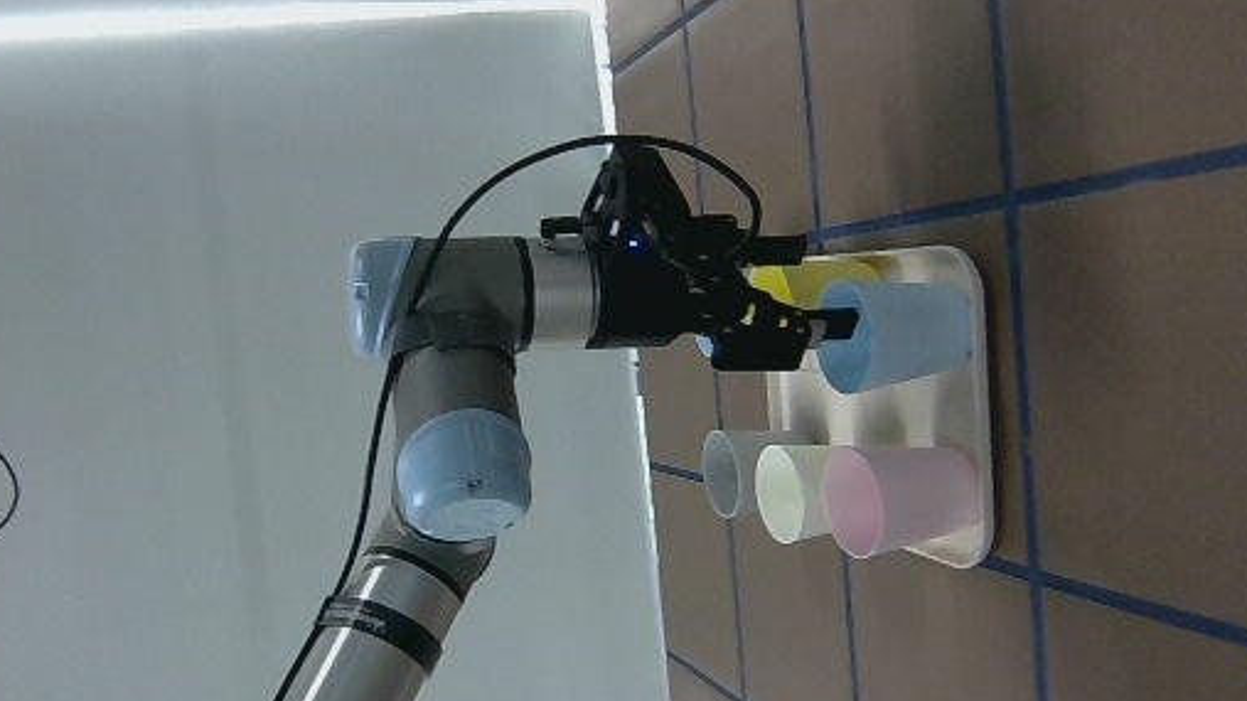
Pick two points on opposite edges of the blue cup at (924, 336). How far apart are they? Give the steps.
True size ~ 8.4 cm
Opposite edges: (849, 336), (972, 336)
Apparent size = 972 - 849 = 123 px
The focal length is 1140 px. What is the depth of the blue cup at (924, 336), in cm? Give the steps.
Distance = focal length * true size / apparent size = 1140 * 8.4 / 123 = 77.9 cm
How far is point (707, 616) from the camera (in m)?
1.284
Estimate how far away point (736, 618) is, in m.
1.202
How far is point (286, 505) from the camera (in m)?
1.580
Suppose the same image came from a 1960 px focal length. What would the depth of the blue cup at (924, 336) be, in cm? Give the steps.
Distance = focal length * true size / apparent size = 1960 * 8.4 / 123 = 133.9 cm
